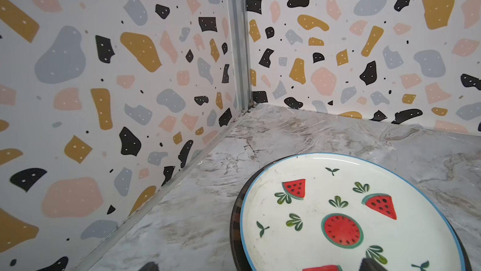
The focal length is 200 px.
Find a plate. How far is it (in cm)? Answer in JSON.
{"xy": [404, 234], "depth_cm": 20.6}
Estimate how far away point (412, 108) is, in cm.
42.8
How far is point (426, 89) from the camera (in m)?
0.403
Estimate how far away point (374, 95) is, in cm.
44.6
